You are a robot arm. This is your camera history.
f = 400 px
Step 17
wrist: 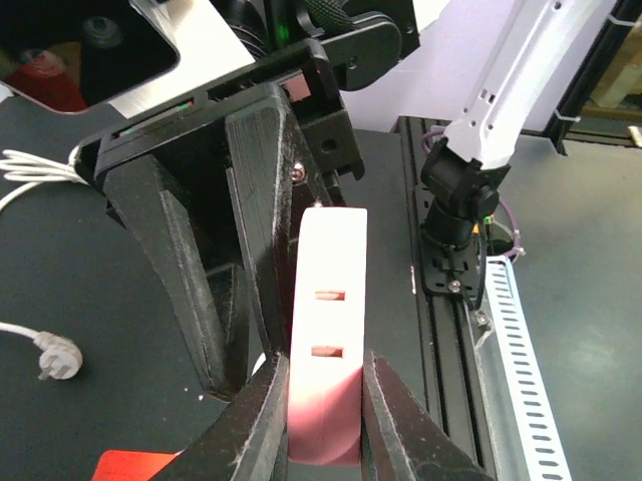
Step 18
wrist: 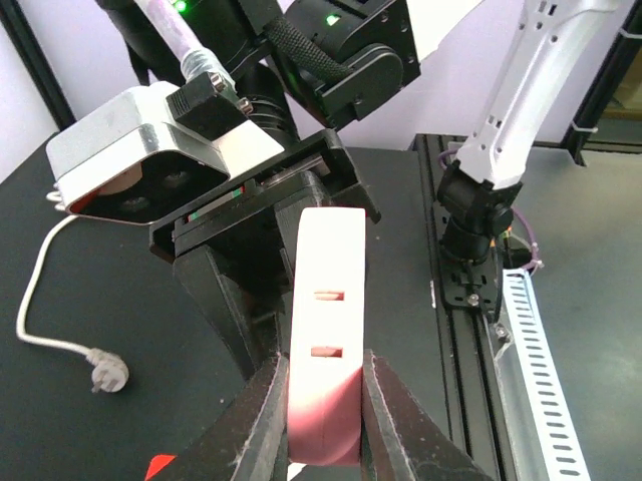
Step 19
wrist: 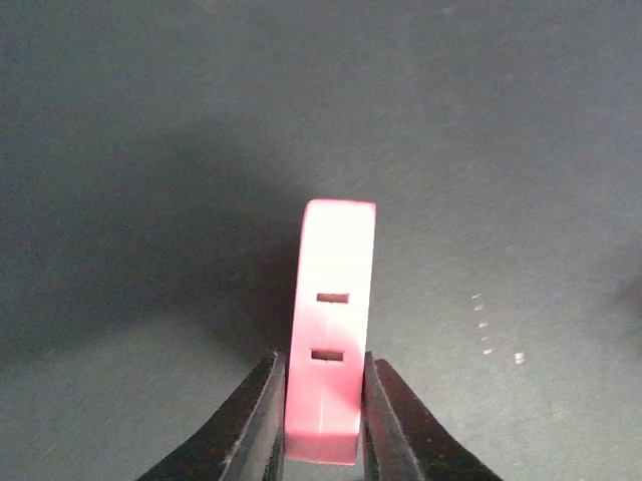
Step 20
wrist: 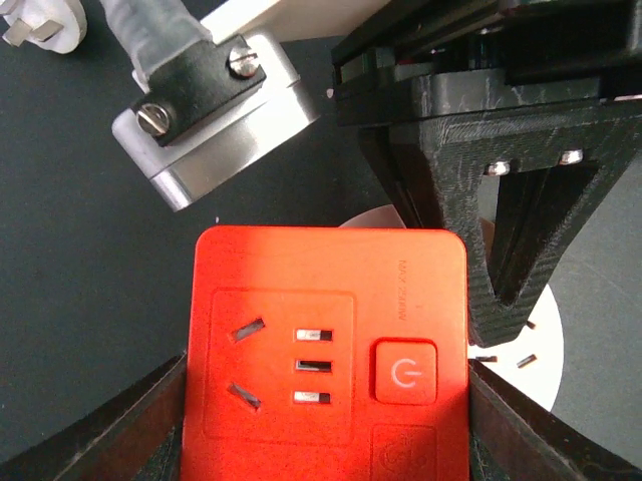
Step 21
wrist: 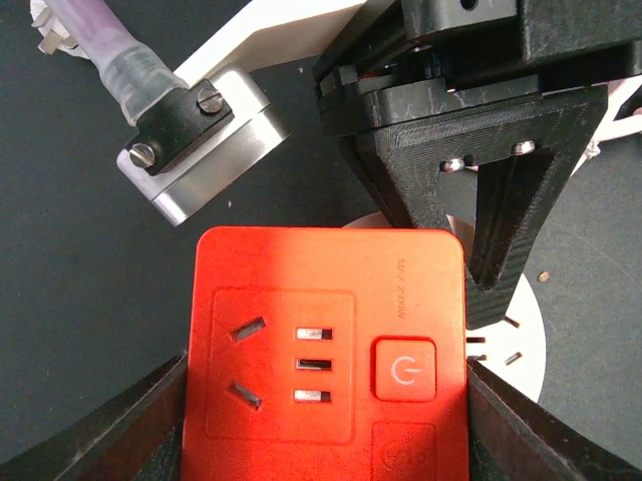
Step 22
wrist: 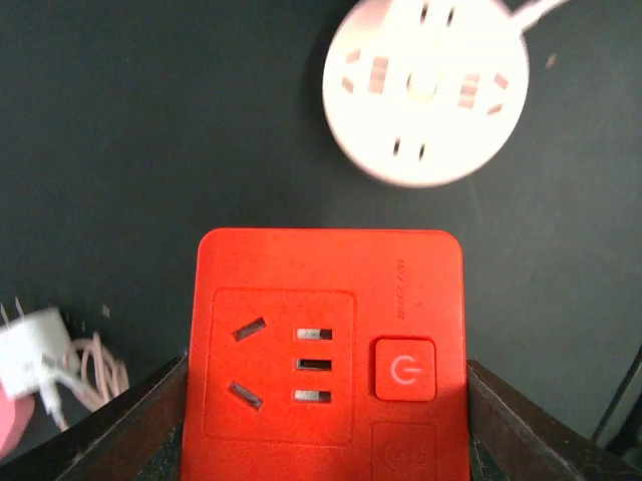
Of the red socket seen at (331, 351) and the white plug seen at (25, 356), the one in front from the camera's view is the red socket.
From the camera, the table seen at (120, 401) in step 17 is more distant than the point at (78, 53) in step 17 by 10.9 inches.
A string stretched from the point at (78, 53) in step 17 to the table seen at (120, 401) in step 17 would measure 14.4 inches.
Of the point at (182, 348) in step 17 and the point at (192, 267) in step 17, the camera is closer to the point at (192, 267) in step 17.
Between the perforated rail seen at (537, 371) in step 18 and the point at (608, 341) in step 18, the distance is 4.3 inches.
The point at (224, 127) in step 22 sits 9.3 inches from the camera.
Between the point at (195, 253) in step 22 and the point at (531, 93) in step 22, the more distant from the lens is the point at (195, 253) in step 22.
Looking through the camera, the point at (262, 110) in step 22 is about 9.2 inches away.
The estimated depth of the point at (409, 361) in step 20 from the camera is 3.2 inches.
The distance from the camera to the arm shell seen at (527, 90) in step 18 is 14.5 inches.
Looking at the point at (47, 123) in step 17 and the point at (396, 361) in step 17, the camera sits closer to the point at (396, 361) in step 17.
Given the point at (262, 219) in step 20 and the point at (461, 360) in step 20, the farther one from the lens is the point at (262, 219) in step 20.
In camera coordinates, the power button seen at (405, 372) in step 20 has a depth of 3.2 inches.
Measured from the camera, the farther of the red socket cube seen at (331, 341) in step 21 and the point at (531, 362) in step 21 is the point at (531, 362) in step 21.
